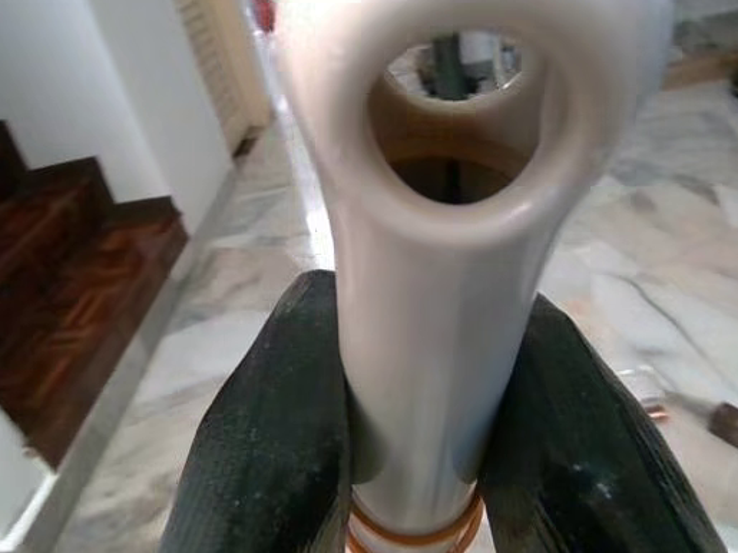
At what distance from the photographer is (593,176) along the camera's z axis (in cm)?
6.3

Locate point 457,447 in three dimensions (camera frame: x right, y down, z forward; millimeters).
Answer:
(11, 21, 73)

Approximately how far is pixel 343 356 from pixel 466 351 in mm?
15

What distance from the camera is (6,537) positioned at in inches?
38.88

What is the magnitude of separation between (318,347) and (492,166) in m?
0.03

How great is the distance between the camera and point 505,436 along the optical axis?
0.232 ft

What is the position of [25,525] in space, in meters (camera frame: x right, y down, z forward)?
(-0.585, 0.423, 1.007)

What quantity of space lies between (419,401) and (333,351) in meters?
0.01

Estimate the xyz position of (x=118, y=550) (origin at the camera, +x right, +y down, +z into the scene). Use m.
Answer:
(-0.436, 0.477, 1.030)

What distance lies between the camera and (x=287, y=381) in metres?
0.06

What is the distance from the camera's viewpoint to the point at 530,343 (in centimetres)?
7.1

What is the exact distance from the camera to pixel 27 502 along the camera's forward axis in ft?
3.38

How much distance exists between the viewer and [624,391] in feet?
0.22

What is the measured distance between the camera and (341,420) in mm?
62

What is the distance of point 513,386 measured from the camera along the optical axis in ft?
0.23

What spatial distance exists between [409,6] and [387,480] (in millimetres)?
59
